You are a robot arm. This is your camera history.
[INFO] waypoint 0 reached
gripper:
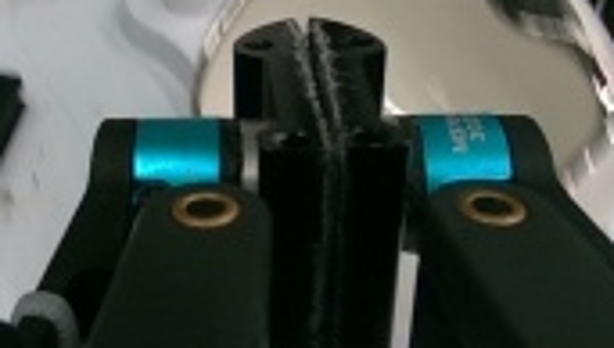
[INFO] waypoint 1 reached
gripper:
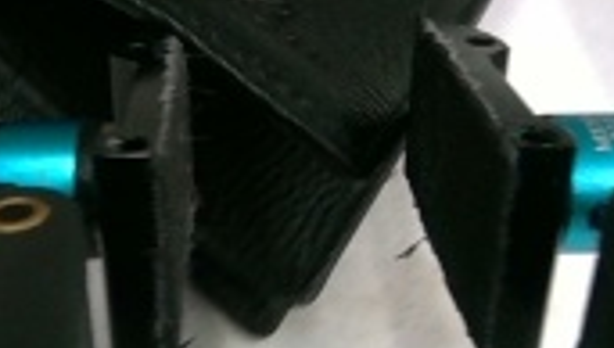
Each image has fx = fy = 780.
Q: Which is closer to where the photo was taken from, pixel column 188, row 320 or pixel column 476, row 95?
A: pixel column 476, row 95
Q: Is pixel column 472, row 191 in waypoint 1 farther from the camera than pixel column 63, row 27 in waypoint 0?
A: No.
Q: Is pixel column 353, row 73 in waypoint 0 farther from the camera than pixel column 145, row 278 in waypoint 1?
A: Yes.
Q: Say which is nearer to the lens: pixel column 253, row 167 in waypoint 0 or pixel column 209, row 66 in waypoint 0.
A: pixel column 253, row 167 in waypoint 0
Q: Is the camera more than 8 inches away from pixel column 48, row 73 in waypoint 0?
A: Yes.
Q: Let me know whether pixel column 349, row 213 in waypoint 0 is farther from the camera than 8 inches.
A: No.
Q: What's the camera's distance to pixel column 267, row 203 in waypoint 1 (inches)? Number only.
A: 4.4
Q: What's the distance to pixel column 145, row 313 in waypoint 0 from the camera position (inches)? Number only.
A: 2.4
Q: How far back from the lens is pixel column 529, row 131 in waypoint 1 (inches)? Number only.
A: 3.3
